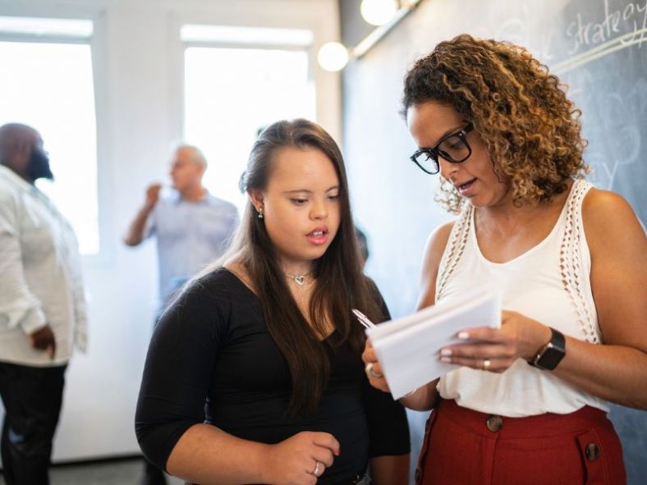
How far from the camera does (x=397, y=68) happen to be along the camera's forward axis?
3029 millimetres

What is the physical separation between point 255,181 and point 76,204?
115 inches

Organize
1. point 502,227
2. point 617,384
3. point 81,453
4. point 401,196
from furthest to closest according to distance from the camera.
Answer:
point 81,453 > point 401,196 > point 502,227 > point 617,384

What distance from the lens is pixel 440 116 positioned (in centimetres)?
110

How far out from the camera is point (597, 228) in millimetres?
995

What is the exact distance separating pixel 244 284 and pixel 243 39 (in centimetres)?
328

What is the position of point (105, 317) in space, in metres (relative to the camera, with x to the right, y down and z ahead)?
(-1.36, 0.47, 3.73)

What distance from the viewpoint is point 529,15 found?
1.92 metres

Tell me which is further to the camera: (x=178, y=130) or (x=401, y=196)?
(x=178, y=130)

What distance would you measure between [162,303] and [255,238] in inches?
82.7

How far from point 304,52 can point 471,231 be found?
10.8 feet

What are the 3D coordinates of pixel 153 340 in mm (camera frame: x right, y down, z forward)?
(-319, 184, 1121)

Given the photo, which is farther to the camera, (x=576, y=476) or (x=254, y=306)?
(x=254, y=306)

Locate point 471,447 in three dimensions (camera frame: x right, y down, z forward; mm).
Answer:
(264, 366, 1062)

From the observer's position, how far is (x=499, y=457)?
1.03 metres

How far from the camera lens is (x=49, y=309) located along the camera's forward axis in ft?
8.43

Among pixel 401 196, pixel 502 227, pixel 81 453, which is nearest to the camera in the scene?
pixel 502 227

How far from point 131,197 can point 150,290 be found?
1.96 feet

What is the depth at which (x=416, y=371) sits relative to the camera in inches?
35.4

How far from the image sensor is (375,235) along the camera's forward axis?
11.6ft

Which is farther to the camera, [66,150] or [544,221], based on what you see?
[66,150]

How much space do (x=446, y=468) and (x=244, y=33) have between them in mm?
3506

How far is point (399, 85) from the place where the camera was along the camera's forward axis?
9.89 feet
